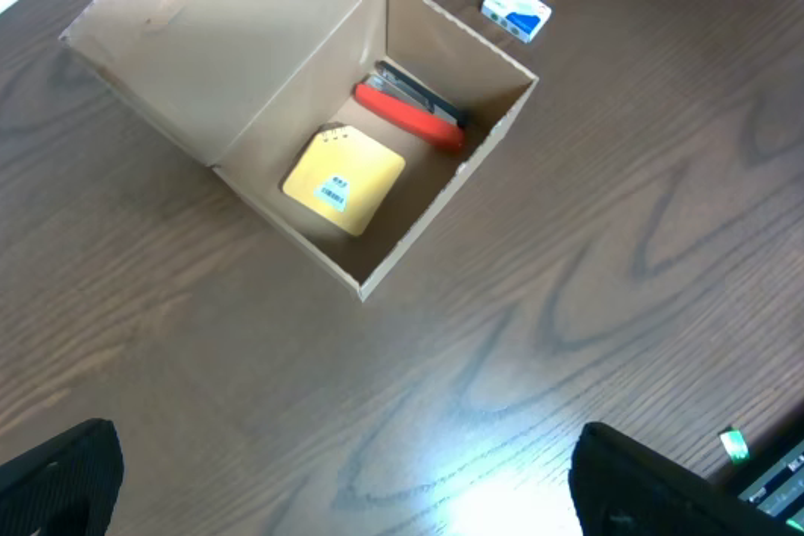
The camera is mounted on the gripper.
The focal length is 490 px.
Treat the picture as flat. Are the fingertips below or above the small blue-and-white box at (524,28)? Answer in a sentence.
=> In the picture, the fingertips are below the small blue-and-white box at (524,28).
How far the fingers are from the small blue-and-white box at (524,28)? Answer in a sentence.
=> From the fingertips, the distance to the small blue-and-white box at (524,28) comes to 44.6 centimeters.
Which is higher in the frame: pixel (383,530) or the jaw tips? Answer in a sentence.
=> In the frame, the jaw tips appear higher than pixel (383,530).
